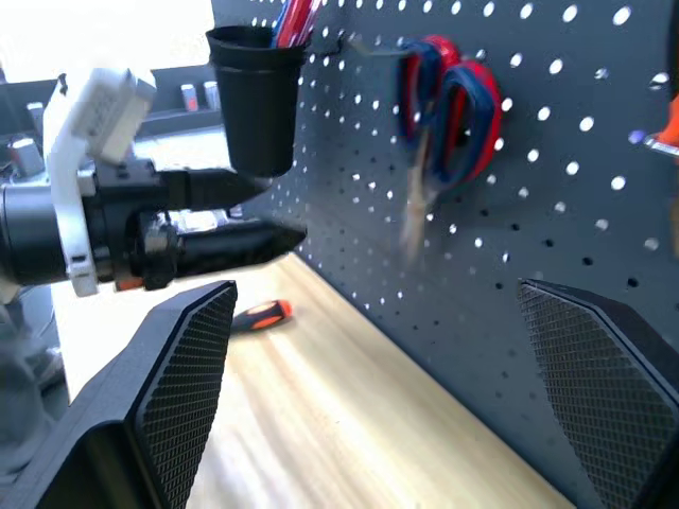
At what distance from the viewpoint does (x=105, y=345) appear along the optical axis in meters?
0.441

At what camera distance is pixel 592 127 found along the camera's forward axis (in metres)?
0.204

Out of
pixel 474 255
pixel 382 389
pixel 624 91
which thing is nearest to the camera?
pixel 624 91

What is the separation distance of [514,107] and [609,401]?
0.663 ft

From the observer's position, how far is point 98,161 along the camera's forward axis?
184 millimetres

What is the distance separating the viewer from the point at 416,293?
1.235 ft

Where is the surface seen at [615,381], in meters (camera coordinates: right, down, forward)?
(0.047, 0.021, 0.070)

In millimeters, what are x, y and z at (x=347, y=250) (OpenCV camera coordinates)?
(14, -5, 455)

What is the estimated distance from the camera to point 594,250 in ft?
0.736

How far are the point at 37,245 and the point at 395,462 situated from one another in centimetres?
28.2

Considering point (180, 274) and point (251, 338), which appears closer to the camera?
point (180, 274)

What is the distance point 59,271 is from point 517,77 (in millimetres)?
250

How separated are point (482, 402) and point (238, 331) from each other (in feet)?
0.807

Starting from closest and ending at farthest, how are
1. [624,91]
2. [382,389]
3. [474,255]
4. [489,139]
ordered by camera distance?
[624,91] < [489,139] < [474,255] < [382,389]

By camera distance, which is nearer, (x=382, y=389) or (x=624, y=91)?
(x=624, y=91)

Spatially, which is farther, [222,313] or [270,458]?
[270,458]

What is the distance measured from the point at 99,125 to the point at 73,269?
0.205ft

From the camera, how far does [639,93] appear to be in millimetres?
184

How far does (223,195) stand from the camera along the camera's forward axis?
0.271 metres

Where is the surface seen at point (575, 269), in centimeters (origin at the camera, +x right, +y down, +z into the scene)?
(13.7, 0.8, 23.7)

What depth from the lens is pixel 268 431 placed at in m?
0.351

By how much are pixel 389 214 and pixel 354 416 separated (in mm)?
177

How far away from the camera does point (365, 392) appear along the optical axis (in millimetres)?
381
